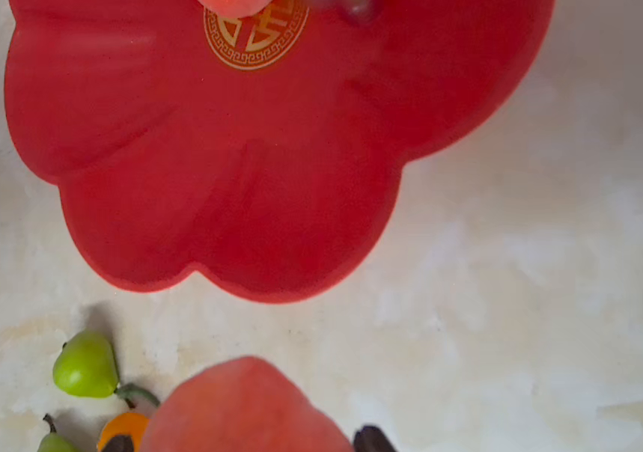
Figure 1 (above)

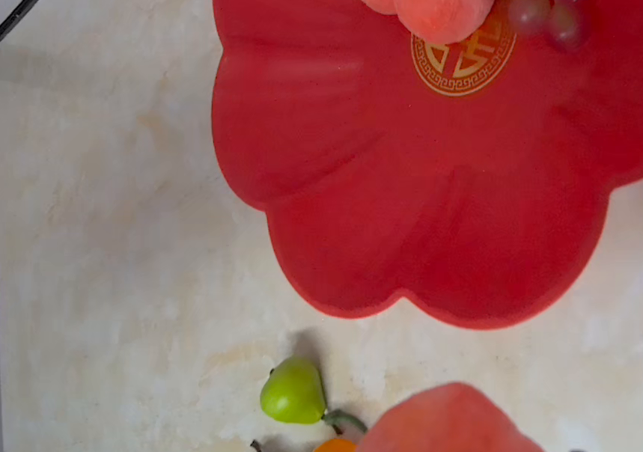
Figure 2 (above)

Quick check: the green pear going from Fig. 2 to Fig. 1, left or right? left
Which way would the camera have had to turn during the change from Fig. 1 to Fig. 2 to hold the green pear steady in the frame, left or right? right
